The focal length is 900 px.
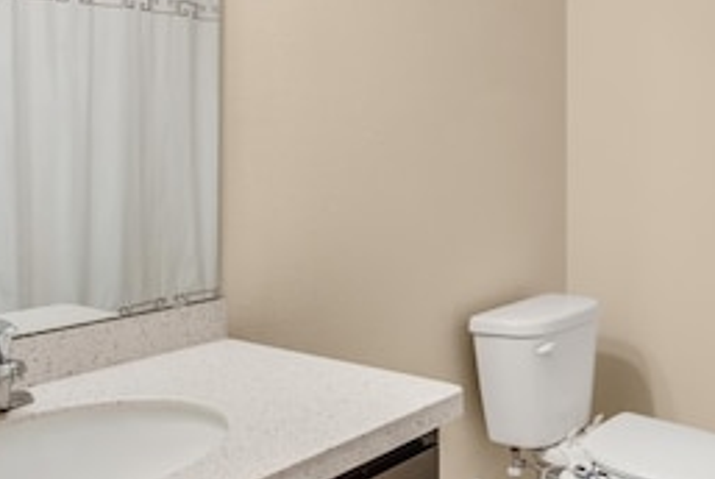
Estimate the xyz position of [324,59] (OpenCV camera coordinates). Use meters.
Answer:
(-0.07, -0.37, 1.85)

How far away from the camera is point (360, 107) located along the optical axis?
1.94 meters

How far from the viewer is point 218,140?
5.44 feet

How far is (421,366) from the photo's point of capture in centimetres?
215

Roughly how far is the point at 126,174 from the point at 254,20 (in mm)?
382

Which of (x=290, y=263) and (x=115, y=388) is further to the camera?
(x=290, y=263)

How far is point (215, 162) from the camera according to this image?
5.44 feet

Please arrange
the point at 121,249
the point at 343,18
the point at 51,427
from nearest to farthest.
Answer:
1. the point at 51,427
2. the point at 121,249
3. the point at 343,18

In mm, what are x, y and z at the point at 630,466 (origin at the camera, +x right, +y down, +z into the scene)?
(600, 489, 2001)

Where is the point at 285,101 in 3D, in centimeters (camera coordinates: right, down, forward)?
(-14, -27, 178)

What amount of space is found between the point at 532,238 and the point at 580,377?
16.6 inches

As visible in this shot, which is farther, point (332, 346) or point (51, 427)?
point (332, 346)

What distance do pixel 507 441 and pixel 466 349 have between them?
240 mm

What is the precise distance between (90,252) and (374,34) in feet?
2.57

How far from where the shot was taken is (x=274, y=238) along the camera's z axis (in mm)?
1780

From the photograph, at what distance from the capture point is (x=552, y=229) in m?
2.62

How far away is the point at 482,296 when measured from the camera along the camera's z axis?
2337mm

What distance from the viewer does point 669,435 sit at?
2.15 metres

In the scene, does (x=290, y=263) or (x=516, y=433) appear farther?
(x=516, y=433)

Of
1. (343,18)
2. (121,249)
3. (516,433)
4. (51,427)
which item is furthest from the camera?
(516,433)

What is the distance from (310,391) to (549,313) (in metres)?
1.07

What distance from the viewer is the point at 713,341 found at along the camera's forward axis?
8.02 feet

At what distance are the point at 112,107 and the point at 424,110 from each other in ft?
2.64
